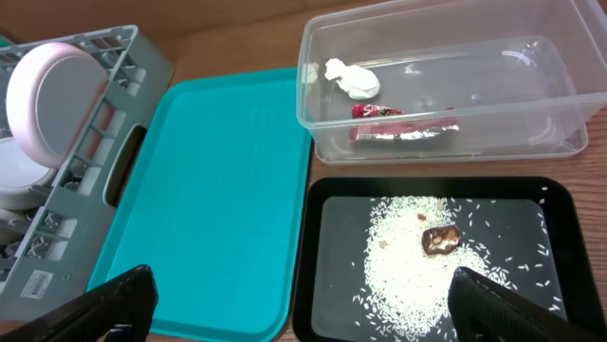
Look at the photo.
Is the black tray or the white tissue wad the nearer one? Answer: black tray
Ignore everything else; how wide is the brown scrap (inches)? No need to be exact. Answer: 1
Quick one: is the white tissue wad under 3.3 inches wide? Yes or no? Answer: Yes
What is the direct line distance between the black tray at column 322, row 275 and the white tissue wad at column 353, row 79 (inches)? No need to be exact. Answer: 11
